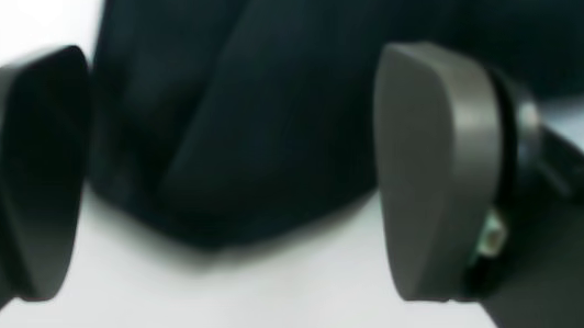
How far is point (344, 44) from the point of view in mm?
177

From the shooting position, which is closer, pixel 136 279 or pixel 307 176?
pixel 307 176

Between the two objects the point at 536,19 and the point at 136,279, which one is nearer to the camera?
the point at 536,19

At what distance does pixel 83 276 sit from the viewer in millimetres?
309

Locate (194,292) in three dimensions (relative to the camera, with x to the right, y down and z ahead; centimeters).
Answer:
(-4.4, 5.8, 27.2)

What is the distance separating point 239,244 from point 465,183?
0.17 metres

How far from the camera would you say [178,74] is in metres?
0.23

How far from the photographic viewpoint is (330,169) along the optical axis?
19.9 centimetres

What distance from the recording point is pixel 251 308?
0.844 ft

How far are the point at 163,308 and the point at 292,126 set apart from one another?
0.436 feet

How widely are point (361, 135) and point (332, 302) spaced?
0.08m

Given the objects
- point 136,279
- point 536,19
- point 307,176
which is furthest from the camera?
point 136,279

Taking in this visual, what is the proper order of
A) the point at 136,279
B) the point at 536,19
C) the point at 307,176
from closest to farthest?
the point at 536,19, the point at 307,176, the point at 136,279

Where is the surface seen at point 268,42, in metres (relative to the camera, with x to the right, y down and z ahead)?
(-0.008, -0.040, 0.195)

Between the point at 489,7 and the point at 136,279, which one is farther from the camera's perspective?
the point at 136,279

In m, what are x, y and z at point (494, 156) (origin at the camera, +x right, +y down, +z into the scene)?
(0.026, -0.001, 0.080)

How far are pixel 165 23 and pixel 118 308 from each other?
14.7 cm

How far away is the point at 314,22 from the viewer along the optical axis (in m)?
0.18

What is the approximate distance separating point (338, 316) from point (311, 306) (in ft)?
0.04

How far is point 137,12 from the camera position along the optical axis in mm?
250

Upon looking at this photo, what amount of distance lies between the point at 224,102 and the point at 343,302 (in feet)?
0.29

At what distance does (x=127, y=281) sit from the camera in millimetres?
293

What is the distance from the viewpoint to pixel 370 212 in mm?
226
